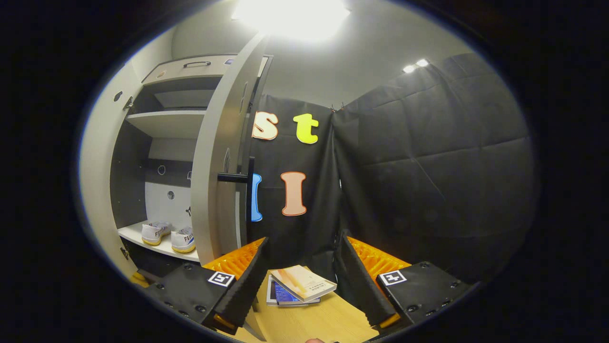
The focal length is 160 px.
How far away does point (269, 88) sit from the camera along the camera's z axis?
105.7cm

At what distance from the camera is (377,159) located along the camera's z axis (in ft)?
2.40

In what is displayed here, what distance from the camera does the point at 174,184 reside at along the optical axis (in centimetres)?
47.0

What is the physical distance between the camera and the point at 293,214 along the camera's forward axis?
96.9 centimetres

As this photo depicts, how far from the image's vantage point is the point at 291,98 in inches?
42.96

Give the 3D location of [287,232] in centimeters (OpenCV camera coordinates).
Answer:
(-11.7, 43.4, 93.9)

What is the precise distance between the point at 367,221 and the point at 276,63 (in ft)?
6.12

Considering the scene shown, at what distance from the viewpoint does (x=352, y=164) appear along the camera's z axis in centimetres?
93.0

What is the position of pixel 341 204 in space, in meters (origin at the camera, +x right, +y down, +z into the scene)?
(0.258, 0.234, 1.035)

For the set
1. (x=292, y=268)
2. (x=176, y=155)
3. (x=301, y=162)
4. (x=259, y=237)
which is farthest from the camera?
(x=301, y=162)

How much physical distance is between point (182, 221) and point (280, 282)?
0.53 m

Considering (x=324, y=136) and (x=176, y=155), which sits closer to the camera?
(x=176, y=155)

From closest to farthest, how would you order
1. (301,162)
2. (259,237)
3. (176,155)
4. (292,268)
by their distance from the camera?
1. (176,155)
2. (292,268)
3. (259,237)
4. (301,162)

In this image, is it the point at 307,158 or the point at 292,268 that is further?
the point at 307,158

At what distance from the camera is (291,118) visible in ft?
3.47

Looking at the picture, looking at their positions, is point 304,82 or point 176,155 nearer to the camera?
point 176,155

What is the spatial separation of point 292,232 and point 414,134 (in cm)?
95.9

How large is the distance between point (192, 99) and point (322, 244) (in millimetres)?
1233

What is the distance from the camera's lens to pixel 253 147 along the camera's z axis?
907 millimetres

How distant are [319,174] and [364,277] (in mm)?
1024

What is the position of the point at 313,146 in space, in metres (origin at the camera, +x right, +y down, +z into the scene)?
(0.062, -0.241, 1.101)

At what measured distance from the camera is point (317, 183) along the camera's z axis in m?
1.07

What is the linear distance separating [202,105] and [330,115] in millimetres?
1009
